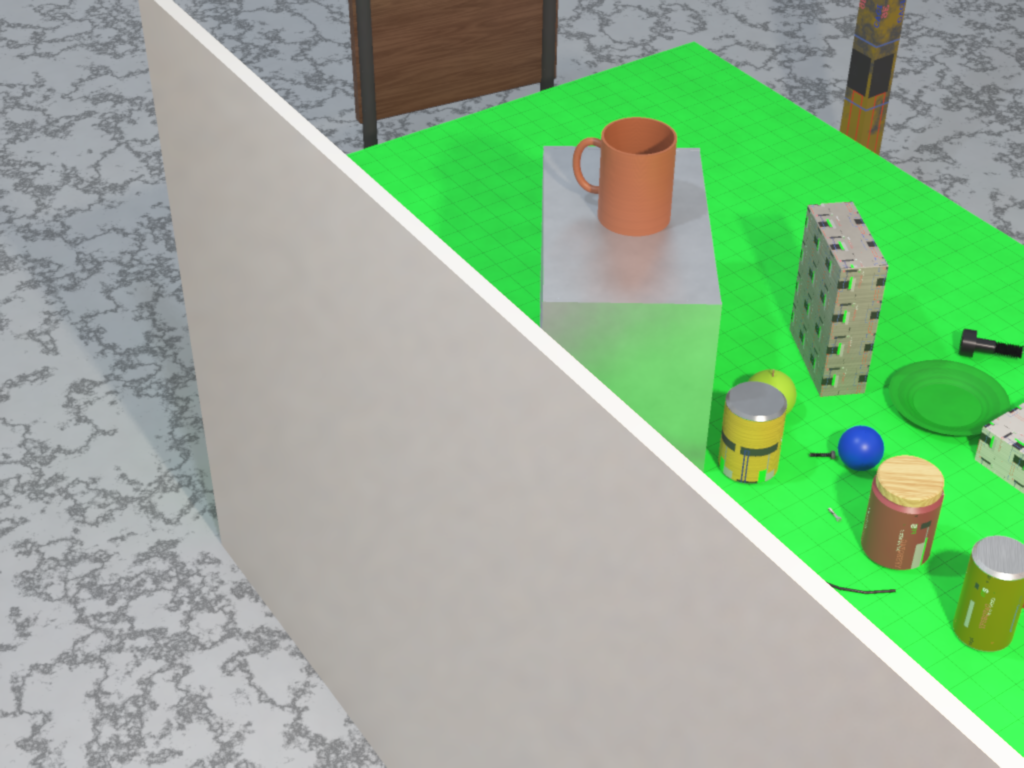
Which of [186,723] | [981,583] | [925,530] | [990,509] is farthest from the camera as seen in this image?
[186,723]

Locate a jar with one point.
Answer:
(903, 512)

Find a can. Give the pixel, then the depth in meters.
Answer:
(991, 594), 1.700 meters

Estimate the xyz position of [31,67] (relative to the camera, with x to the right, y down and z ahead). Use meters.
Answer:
(-1.294, -0.852, 4.292)

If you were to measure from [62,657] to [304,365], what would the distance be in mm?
852

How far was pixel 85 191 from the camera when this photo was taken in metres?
3.82

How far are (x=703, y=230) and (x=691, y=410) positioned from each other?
22.0 centimetres

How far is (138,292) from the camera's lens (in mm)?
3500

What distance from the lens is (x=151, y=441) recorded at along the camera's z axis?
3118 millimetres

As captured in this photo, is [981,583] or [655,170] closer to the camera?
[981,583]

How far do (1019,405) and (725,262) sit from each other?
0.51m

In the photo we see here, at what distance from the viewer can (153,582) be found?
2.83 m

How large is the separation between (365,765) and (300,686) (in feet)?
0.65

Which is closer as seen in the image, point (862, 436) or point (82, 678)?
point (862, 436)

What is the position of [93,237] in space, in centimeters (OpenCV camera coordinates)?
(-96.2, -33.7, 366.5)

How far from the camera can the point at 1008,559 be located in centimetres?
169.8

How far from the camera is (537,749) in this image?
195.5cm

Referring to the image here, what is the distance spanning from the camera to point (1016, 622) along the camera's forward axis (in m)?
1.74

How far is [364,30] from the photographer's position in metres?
2.91
